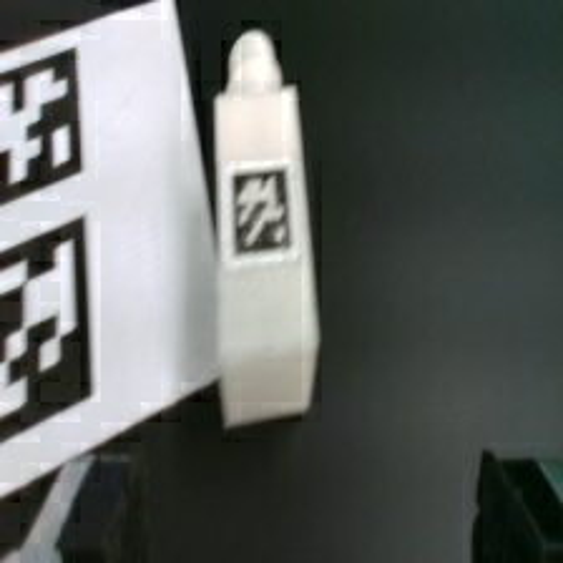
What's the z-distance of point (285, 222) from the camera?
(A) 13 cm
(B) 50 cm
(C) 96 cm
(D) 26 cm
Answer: (A)
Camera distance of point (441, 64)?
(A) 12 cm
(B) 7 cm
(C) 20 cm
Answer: (C)
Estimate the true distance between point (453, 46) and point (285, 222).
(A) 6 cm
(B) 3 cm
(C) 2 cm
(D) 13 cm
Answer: (D)
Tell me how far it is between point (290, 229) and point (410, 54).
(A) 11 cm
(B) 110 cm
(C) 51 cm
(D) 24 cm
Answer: (A)
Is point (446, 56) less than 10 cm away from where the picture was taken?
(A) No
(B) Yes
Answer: (A)
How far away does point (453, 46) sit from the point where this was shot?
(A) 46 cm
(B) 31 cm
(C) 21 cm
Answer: (C)
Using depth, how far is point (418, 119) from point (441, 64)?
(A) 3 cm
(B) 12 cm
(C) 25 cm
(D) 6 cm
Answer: (A)
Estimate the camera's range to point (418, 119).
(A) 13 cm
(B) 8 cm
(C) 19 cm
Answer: (C)
